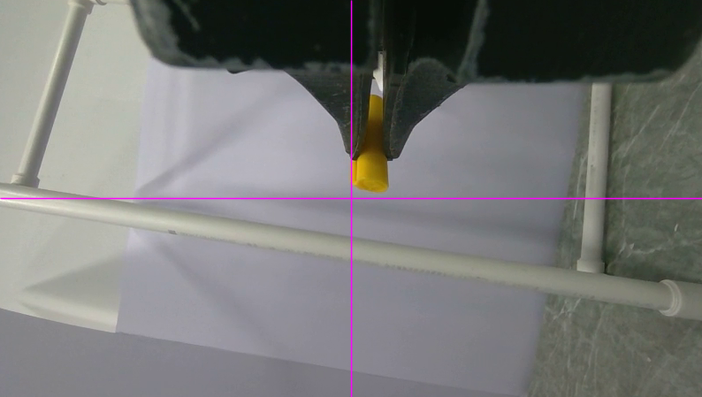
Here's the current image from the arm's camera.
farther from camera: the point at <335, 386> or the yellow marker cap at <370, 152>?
the point at <335, 386>

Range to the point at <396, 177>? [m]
0.753 metres

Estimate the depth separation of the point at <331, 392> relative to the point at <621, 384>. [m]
0.325 metres

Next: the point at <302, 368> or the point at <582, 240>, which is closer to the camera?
the point at <582, 240>

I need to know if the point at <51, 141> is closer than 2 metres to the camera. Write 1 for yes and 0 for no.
1

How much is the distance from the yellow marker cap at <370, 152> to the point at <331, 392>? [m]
0.789 metres

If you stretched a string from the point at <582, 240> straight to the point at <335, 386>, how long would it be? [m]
0.553 metres

